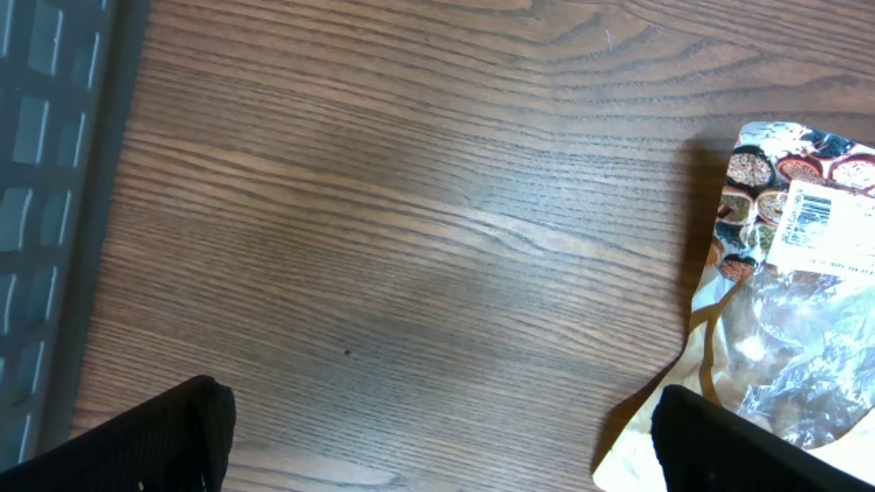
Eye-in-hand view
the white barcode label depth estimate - 20.7 cm
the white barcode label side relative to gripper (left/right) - Right
